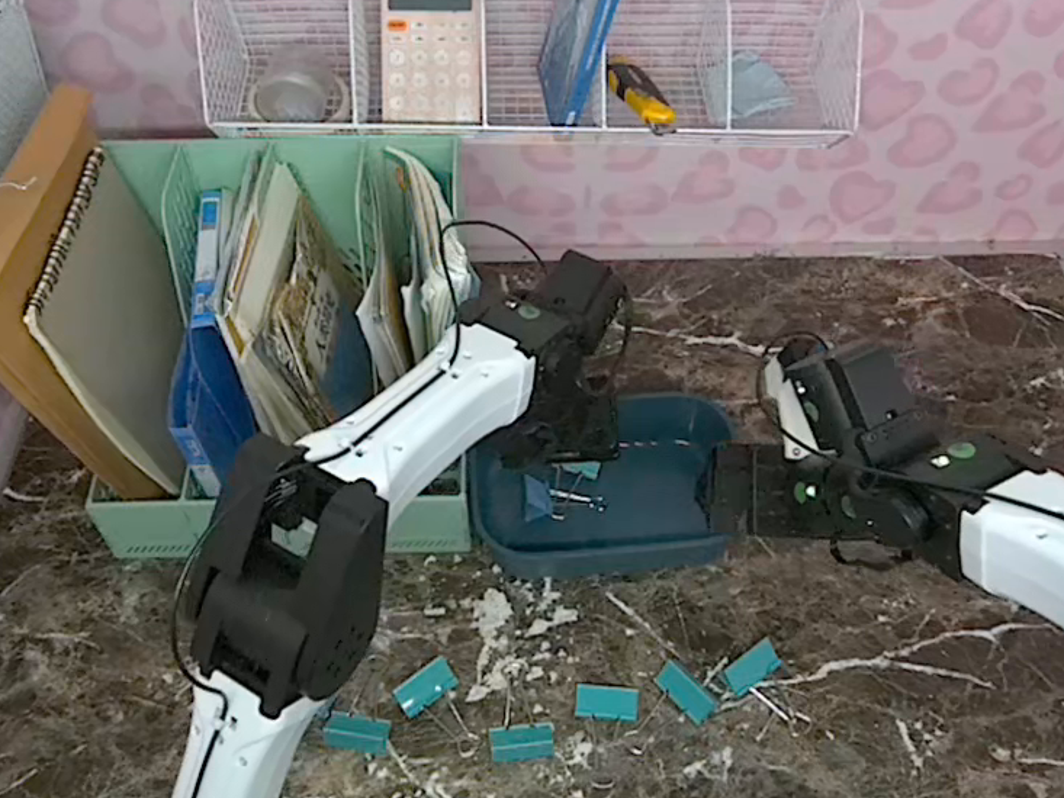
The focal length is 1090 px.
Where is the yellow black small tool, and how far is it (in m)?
(635, 87), 0.964 m
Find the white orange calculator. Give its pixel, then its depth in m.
(433, 68), 0.958 m
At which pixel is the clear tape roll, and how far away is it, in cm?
(288, 95), 97.8 cm
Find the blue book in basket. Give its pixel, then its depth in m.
(576, 45), 0.906 m
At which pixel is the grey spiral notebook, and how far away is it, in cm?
(111, 269), 87.4 cm
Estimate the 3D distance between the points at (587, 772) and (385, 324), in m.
0.392
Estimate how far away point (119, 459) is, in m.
0.952
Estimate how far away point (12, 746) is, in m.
0.888
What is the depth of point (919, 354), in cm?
114.1
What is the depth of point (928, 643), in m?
0.937
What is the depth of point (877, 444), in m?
0.673
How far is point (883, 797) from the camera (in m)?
0.851
